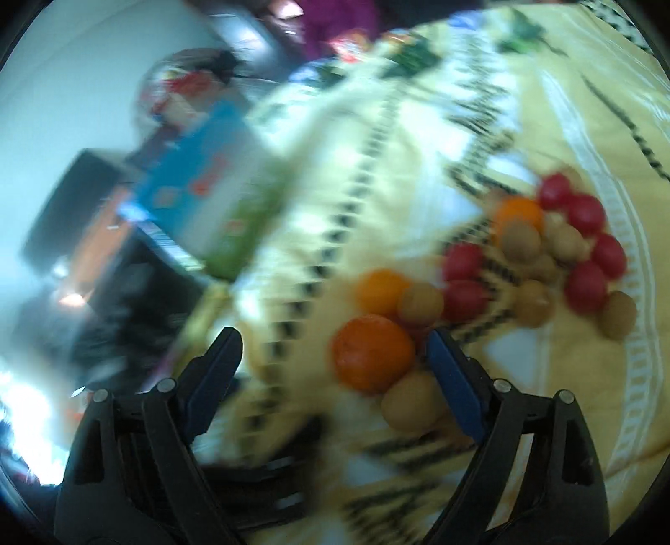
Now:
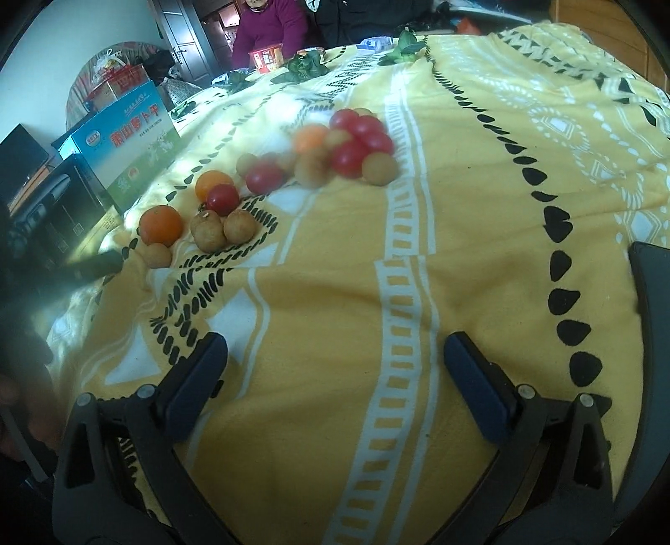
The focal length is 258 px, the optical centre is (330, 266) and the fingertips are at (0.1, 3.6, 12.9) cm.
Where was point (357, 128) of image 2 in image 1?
[579, 215]
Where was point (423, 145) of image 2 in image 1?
[651, 264]
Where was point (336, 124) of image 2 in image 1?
[549, 200]
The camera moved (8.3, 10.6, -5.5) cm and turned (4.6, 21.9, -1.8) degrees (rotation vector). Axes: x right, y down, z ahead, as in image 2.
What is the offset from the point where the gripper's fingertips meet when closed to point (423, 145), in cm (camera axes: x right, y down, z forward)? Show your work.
Match in image 1: (651, 264)
Lens distortion: too large to triangulate
Depth by eye ≈ 17.1 cm
Right of the camera ≈ 7.0 cm
Down from the camera ≈ -9.2 cm
Offset = (right, down, depth) - fingertips = (7.0, -9.2, 17.1) - (0.1, 3.6, 12.9) = (6.9, -12.8, 4.2) cm
If I closed now, would that point be between the fingertips? no
